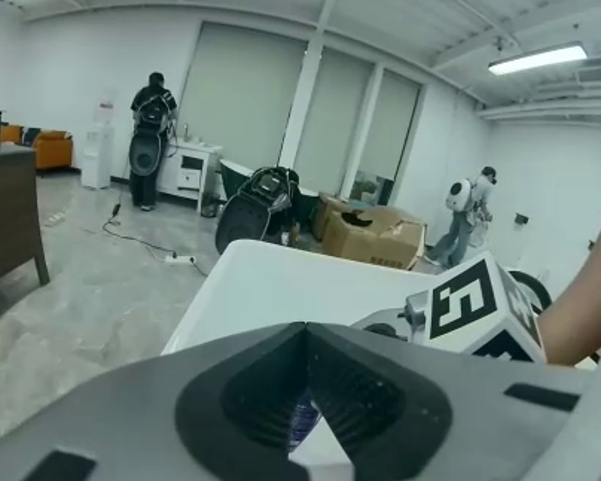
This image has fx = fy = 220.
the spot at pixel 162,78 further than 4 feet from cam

yes

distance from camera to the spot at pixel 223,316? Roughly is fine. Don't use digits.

two feet

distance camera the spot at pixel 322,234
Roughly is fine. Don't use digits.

nine feet

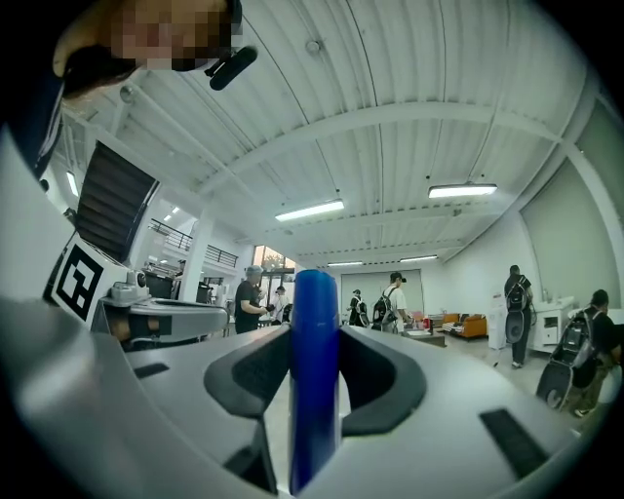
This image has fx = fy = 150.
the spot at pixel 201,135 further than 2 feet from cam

yes

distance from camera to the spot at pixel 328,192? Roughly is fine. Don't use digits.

eight feet

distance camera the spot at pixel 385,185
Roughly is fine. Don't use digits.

seven feet

